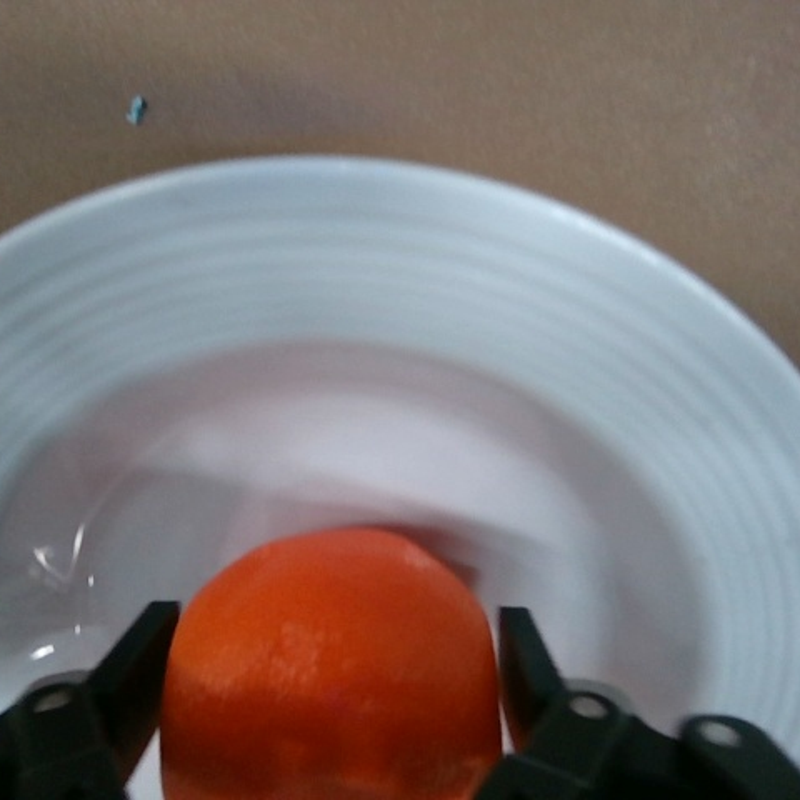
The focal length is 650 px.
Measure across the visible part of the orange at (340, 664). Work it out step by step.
Real span ≈ 6.1 cm
Edges: (169, 664), (494, 664)
Apparent span = 494 - 169 = 325 px
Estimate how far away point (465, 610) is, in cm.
12.8
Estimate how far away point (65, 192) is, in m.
0.128
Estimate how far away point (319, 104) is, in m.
0.120
